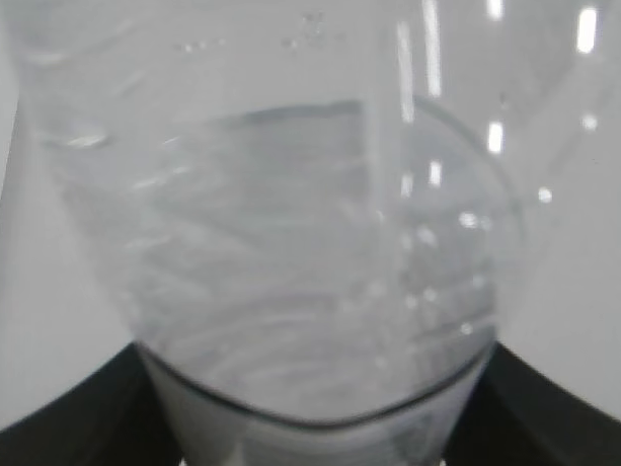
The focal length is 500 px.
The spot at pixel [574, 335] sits 0.301m from the camera.
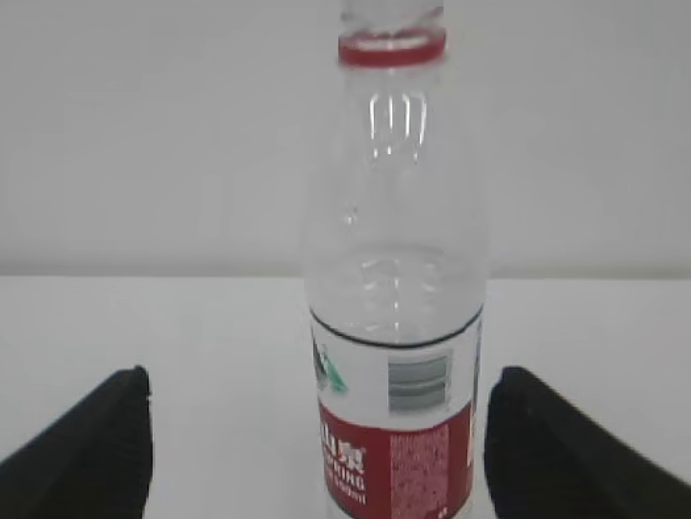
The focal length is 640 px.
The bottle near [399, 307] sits 0.211m from the camera.
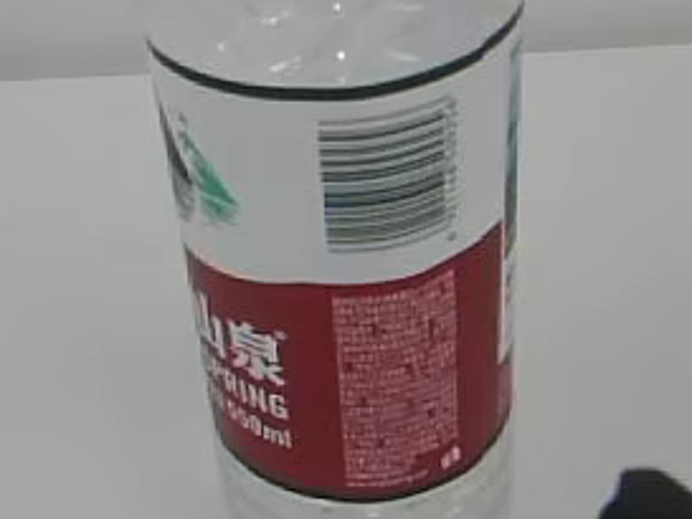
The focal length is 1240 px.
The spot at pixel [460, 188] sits 0.205m from the camera.
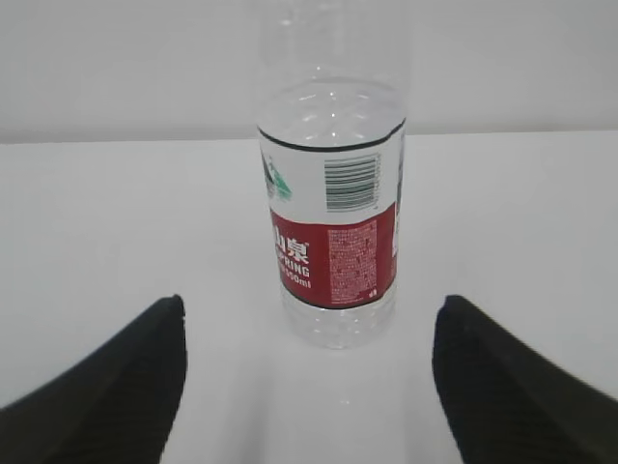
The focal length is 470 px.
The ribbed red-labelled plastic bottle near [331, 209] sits 0.197m from the camera.
